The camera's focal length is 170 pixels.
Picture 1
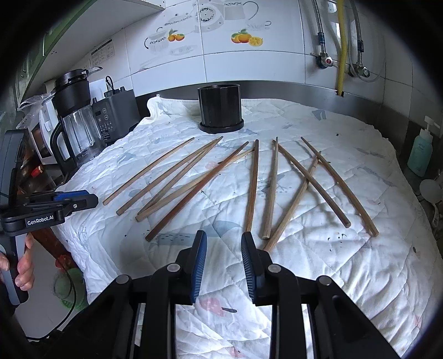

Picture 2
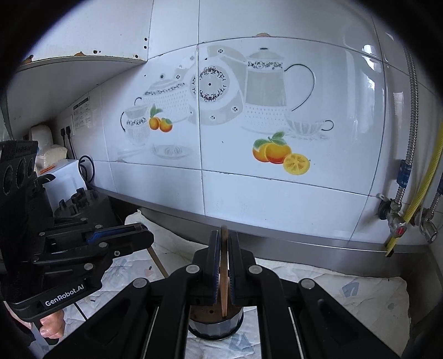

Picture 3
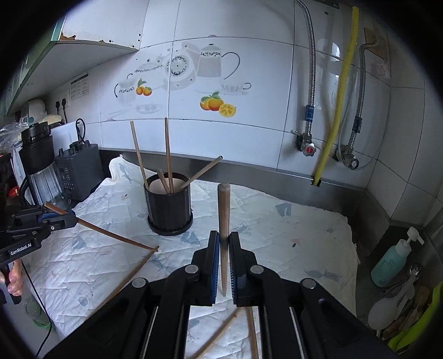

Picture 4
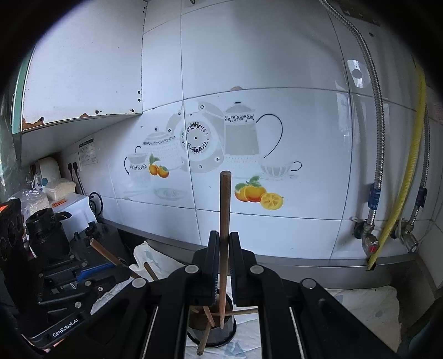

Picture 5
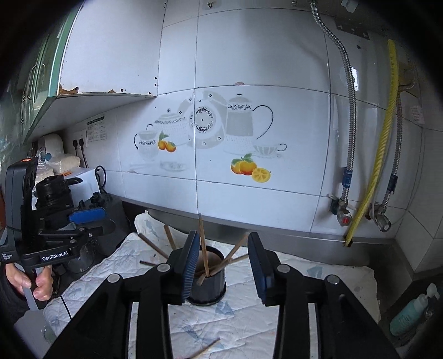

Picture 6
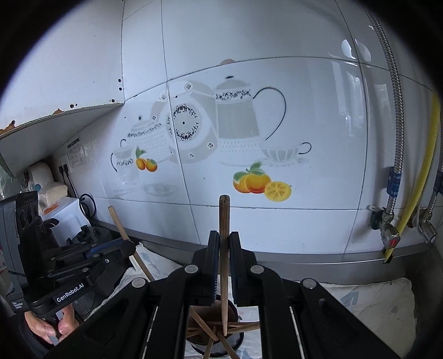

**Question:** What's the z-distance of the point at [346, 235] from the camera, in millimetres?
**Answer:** It's about 260 mm away.

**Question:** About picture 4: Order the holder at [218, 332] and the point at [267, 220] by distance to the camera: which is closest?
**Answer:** The closer one is the holder at [218, 332].

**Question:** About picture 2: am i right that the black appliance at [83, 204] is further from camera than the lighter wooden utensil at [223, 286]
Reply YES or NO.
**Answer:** YES

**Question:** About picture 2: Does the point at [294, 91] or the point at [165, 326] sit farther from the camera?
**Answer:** I think the point at [294, 91].

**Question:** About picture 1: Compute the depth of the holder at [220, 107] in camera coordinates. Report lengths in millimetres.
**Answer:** 352 mm or so.

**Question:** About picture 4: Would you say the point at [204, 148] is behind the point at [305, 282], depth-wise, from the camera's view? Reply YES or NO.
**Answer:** YES

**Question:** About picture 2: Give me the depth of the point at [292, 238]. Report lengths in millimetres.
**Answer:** Roughly 307 mm from the viewpoint.

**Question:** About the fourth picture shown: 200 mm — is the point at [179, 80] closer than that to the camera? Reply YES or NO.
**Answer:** NO

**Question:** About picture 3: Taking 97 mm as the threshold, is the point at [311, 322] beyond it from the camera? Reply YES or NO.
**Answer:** NO

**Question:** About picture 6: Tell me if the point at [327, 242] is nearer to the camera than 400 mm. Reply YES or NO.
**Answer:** YES

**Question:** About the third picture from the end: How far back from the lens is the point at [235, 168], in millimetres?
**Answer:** It's about 333 mm away.

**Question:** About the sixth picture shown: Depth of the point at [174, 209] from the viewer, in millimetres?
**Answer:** The point at [174, 209] sits about 374 mm away.

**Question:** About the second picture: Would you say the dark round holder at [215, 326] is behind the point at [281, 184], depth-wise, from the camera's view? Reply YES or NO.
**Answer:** NO

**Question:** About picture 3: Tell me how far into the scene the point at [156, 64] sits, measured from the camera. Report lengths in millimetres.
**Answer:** Somewhere near 375 mm.

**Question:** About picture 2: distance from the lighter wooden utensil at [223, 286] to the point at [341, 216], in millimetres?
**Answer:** The distance is about 268 mm.

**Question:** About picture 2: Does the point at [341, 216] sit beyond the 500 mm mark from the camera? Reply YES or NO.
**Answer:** NO

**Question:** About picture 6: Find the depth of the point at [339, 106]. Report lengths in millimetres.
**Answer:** 185 mm or so.

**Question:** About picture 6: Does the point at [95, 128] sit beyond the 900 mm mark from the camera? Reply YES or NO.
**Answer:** NO

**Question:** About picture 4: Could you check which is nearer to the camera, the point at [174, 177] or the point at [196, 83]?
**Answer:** That would be the point at [196, 83].

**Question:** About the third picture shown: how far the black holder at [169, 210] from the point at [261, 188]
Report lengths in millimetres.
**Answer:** Estimated: 263 mm.

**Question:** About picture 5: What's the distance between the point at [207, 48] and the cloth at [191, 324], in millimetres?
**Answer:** I get 661 mm.

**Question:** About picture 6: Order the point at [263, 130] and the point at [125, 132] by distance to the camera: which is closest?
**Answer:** That would be the point at [263, 130].

